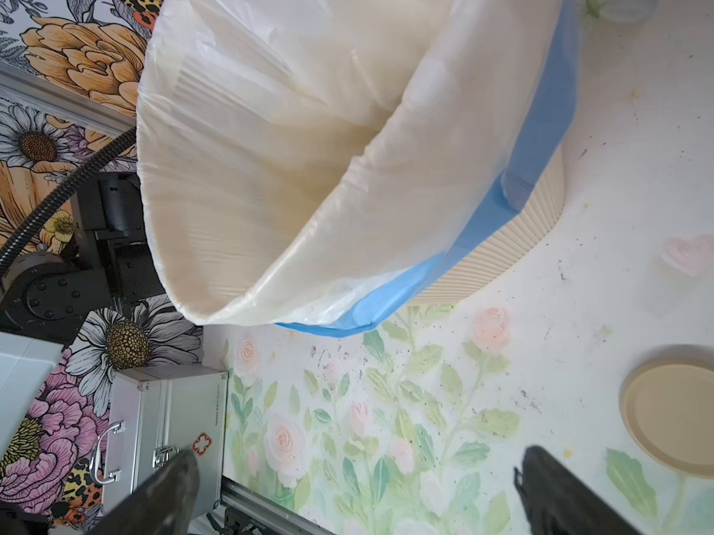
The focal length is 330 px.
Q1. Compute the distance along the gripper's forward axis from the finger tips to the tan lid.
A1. 12.1 cm

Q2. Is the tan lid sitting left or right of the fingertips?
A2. right

